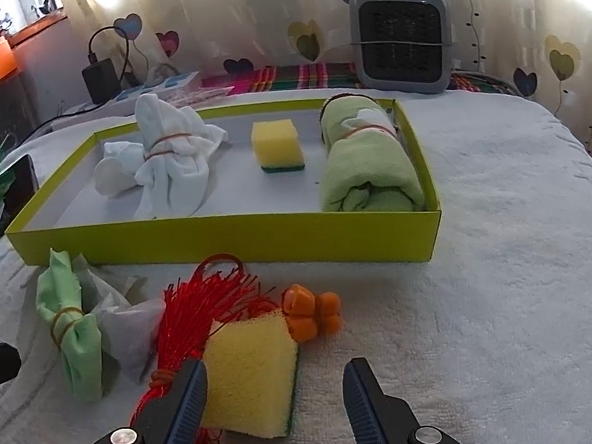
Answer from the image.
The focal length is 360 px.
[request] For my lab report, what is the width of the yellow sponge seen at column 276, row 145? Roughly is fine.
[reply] Close to 3 cm.
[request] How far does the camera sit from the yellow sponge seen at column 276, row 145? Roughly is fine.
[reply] Approximately 23 cm.
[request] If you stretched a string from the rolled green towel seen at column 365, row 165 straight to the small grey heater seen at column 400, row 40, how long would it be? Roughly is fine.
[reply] About 28 cm apart.
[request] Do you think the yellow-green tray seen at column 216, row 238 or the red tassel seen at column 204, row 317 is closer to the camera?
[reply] The red tassel is in front.
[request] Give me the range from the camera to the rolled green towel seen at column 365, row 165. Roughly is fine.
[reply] It's roughly 17 cm from the lens.
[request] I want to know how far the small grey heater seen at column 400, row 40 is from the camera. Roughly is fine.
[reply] Roughly 32 cm from the viewpoint.
